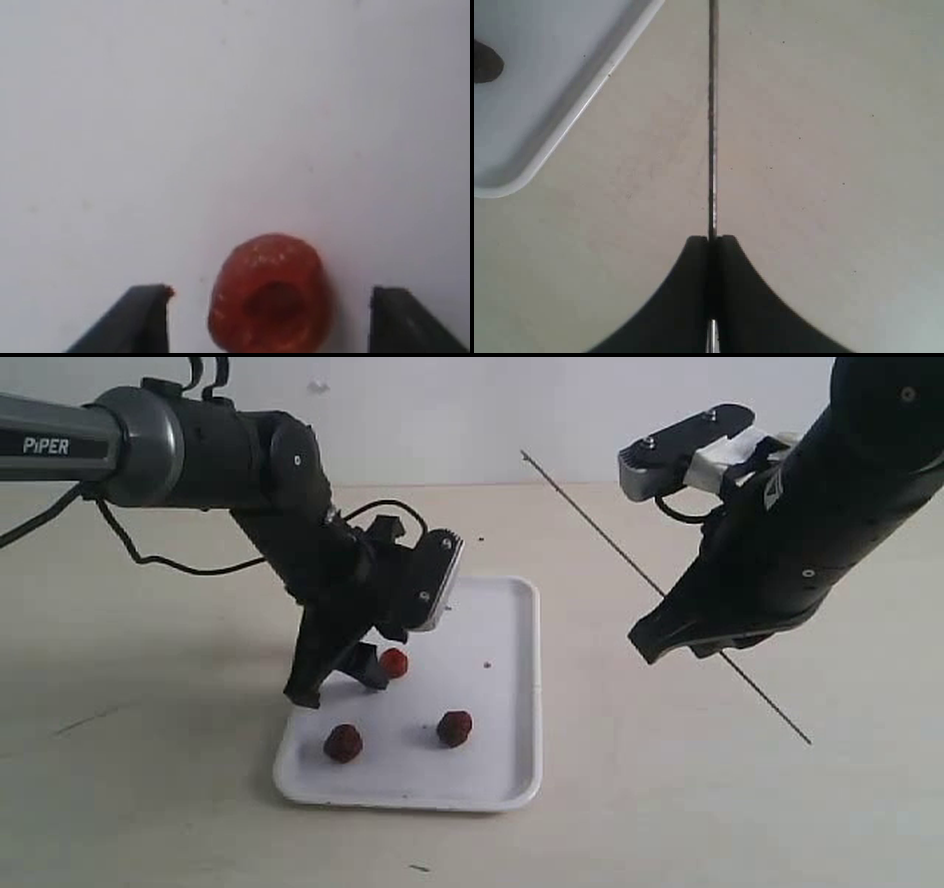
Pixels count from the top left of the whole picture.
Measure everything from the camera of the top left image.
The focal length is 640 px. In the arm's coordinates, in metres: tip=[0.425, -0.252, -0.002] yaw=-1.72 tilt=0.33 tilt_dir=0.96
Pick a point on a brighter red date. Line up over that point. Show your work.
Brighter red date: pixel (271, 300)
Where the gripper would land: (276, 331)
Gap right in the image: about -0.002 m
Gap up in the image: about 0.005 m
Image right, in the arm's axes = (cos(yaw), sin(yaw)) = (cos(-1.72), sin(-1.72)) = (-0.149, -0.989)
Image up, in the arm's axes = (-sin(yaw), cos(yaw)) = (0.989, -0.149)
Move = gap right * image right + gap up * image up = -0.002 * (-0.149, -0.989) + 0.005 * (0.989, -0.149) = (0.005, 0.001) m
Target = tip + move = (0.425, -0.252) + (0.005, 0.001) = (0.430, -0.251) m
Length of the move = sqrt(0.005^2 + 0.001^2) = 0.005 m
Lined up before the move (within 0.02 m)? 0.005 < 0.02, so yes
